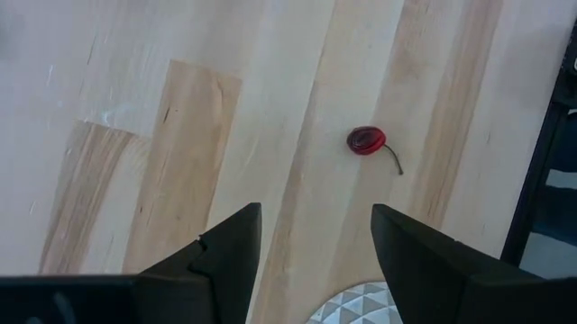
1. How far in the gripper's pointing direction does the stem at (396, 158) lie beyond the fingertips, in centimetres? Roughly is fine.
approximately 10 cm
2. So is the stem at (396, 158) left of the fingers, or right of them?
right
